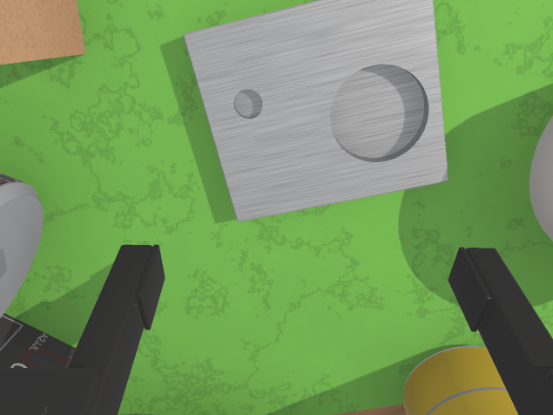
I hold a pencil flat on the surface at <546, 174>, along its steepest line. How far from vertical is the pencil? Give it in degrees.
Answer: 0
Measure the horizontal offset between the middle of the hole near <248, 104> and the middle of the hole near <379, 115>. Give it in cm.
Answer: 5.4
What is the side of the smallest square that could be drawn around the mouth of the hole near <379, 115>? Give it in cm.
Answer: 4.0
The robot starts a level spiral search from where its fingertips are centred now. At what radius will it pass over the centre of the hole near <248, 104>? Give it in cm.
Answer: 3.5
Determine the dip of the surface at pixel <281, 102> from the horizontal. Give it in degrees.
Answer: 0
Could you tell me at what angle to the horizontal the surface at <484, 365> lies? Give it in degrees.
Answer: 90
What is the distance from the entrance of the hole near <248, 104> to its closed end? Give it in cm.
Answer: 0.4
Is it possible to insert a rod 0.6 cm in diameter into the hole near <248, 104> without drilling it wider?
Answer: Yes
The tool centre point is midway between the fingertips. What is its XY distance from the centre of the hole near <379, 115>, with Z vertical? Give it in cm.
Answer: 3.8
